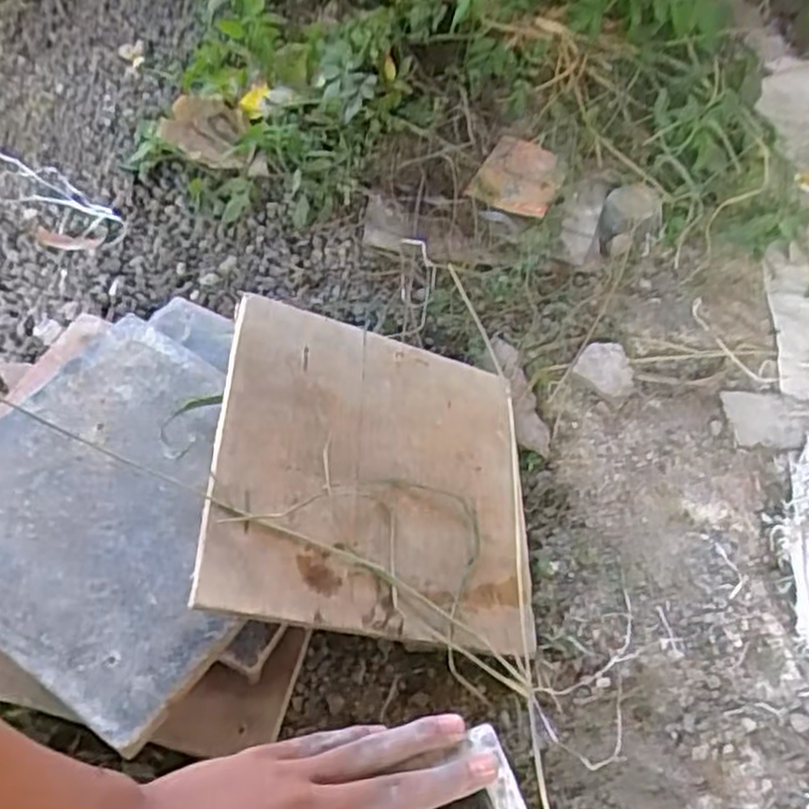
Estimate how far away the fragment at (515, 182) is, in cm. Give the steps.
Edges: (484, 161), (555, 198)
Real span ≈ 8.6 cm
Span in pixels = √((555 − 484)² + (198 − 161)²) = 80 px
Focal length ≈ 740 px
Distance from the camera = focal length × real span / span in pixels = 740 × 8.6 / 80 = 79.5 cm
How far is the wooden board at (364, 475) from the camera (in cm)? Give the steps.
Edges: (199, 532), (531, 587)
Real span ≈ 24.9 cm
Span in pixels = √((531 − 199)² + (587 − 532)²) = 337 px
Distance from the camera = focal length × real span / span in pixels = 740 × 24.9 / 337 = 54.7 cm
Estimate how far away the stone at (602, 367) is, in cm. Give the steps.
Edges: (572, 370), (633, 370)
Real span ≈ 5.7 cm
Span in pixels = 633 − 572 = 61 px
Distance from the camera = focal length × real span / span in pixels = 740 × 5.7 / 61 = 69.1 cm
